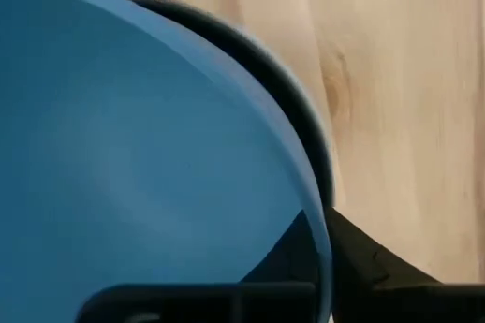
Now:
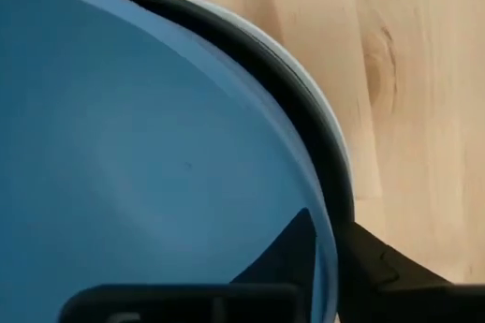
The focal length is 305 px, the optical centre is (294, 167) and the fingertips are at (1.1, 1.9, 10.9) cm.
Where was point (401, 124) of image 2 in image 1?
[358, 135]
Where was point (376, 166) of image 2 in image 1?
[340, 173]
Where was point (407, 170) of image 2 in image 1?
[367, 176]
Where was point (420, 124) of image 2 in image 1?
[375, 136]
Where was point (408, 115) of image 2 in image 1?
[364, 128]
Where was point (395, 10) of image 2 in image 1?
[347, 39]
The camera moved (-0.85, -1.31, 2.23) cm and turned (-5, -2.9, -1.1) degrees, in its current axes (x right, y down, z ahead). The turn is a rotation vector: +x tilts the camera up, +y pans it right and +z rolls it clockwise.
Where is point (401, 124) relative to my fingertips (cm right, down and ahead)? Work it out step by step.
Match in image 1: (358, 135)
Lens distortion: small
Corrected for the turn = (358, 135) rotated by (5, 2.9, 1.1) degrees = (376, 109)
Disparity in x = 376 − 401 = -25 px
Pixels from centre = 376 − 294 = 82 px
Depth = (focal length × move right − pixels from centre × move ahead) ÷ disparity = (305 × (-0.85) − 82 × 2.23) ÷ (-25) = (-259.25 − 182.86) ÷ (-25) = -442.11 ÷ (-25) = 17.7 cm
Right of the camera = (x − centre x) × depth ÷ focal length = (401 − 294) × 17.7 ÷ 305 = 6.2 cm
Down from the camera = (y − centre y) × depth ÷ focal length = (124 − 167) × 17.7 ÷ 305 = -2.5 cm
Offset = (right, down, depth) − fingertips = (6.2, -2.5, 17.7) − (1.1, 1.9, 10.9) = (5.1, -4.4, 6.8) cm
Between the fingers? no
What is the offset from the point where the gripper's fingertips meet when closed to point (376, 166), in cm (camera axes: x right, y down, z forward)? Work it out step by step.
Match in image 1: (340, 173)
Lens distortion: small
Corrected for the turn = (340, 173) rotated by (5, 2.9, 1.1) degrees = (356, 147)
Disparity in x = 356 − 376 = -20 px
Pixels from centre = 356 − 294 = 62 px
Depth = (focal length × move right − pixels from centre × move ahead) ÷ disparity = (305 × (-0.85) − 62 × 2.23) ÷ (-20) = (-259.25 − 138.26) ÷ (-20) = -397.51 ÷ (-20) = 19.9 cm
Right of the camera = (x − centre x) × depth ÷ focal length = (376 − 294) × 19.9 ÷ 305 = 5.4 cm
Down from the camera = (y − centre y) × depth ÷ focal length = (166 − 167) × 19.9 ÷ 305 = -0.1 cm
Offset = (right, down, depth) − fingertips = (5.4, -0.1, 19.9) − (1.1, 1.9, 10.9) = (4.3, -2.0, 9.0) cm
Between the fingers? no
